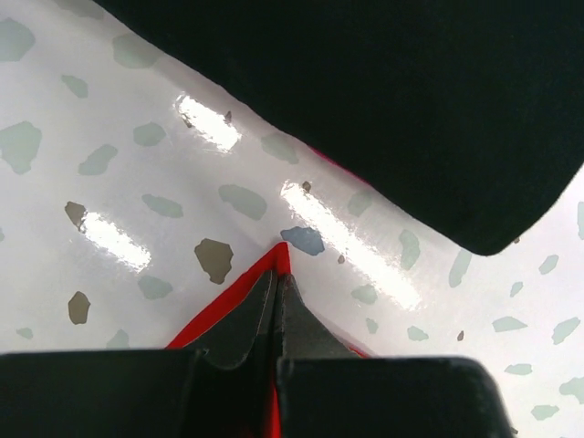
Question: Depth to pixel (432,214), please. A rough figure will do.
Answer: About 112 millimeters.

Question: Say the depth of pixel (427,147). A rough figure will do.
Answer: About 94 millimeters.

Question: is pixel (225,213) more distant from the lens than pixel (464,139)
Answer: Yes.

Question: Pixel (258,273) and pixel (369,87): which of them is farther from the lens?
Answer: Pixel (258,273).

